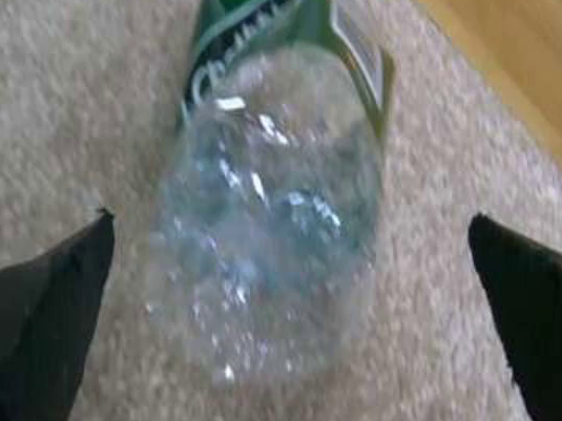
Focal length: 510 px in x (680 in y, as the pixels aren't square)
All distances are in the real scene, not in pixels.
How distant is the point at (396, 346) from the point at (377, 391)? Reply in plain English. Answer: Roughly 2 cm in a straight line.
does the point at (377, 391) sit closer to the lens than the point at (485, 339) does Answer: Yes
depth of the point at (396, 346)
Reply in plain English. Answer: About 18 cm.
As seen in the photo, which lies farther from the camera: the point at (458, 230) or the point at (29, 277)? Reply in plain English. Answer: It's the point at (458, 230).
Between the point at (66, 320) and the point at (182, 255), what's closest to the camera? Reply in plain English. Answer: The point at (66, 320) is closer to the camera.
